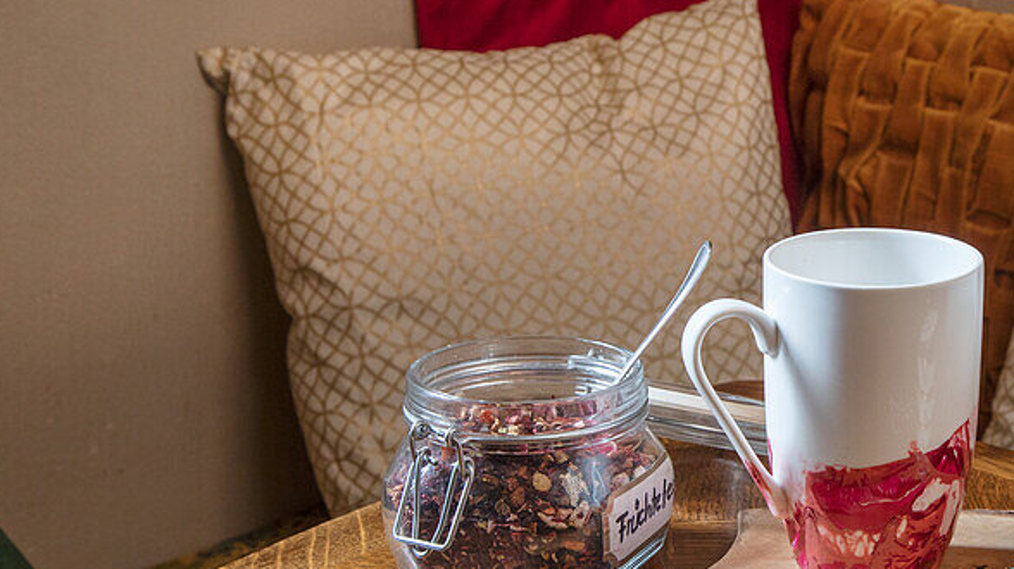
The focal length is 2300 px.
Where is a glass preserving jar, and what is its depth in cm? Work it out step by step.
Position in the image: (526, 466)
Edge pixels: (387, 481), (668, 456)
Size in the image = √((668 − 387)² + (481 − 456)²) = 282 px
Real size ≈ 12.5 cm
Depth = focal length × real size / size in the image = 2300 × 12.5 / 282 = 102.0 cm
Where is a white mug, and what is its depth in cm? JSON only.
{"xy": [861, 397], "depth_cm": 95.5}
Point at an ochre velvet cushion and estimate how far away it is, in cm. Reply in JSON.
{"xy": [964, 121], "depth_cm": 155.5}
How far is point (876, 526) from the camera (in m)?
0.978
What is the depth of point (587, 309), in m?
1.484
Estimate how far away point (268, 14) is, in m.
1.520
